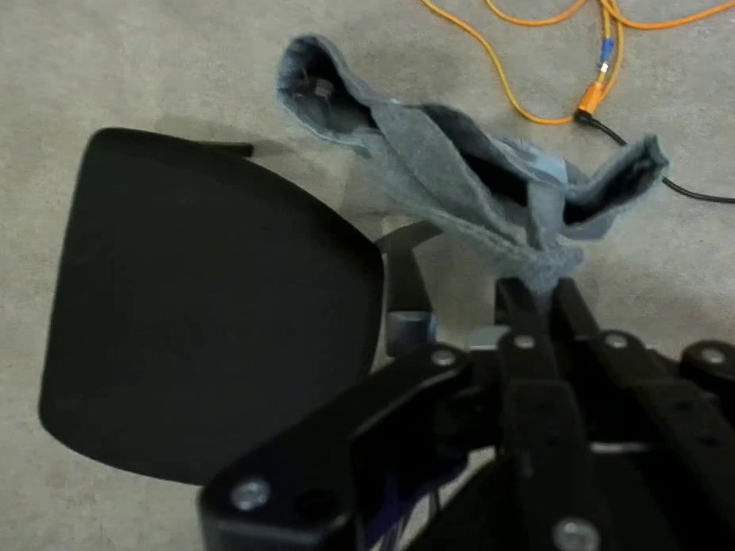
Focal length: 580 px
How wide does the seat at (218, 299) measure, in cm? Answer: 41.7 cm.
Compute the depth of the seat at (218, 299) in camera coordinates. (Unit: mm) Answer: 755 mm.
